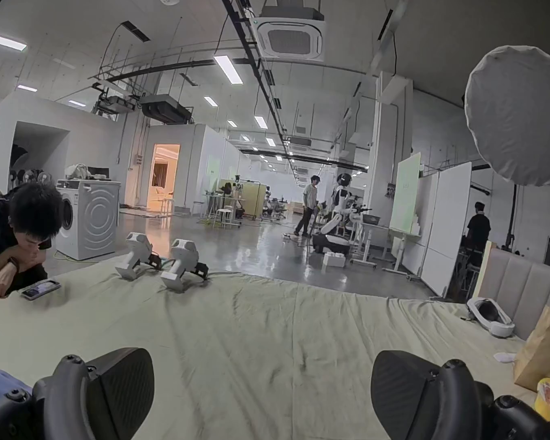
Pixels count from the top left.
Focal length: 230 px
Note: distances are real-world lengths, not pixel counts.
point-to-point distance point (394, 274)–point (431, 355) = 11 ft
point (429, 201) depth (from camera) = 11 ft
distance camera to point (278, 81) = 21 ft
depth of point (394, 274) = 12 ft
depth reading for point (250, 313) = 2 ft
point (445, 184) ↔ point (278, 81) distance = 19 ft
